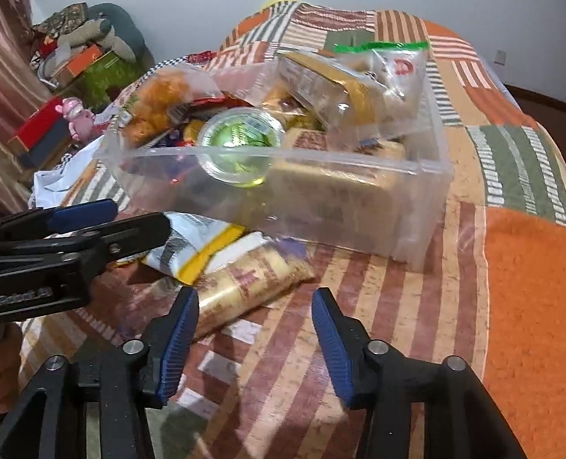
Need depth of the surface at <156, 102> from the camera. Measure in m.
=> 0.166m.
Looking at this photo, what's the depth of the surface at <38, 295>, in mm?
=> 71mm.
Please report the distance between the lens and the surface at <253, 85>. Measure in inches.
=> 10.2in.
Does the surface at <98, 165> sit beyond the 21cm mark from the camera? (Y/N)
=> Y.
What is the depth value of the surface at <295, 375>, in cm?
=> 12.1cm.
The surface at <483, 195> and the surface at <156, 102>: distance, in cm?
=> 24.7cm.
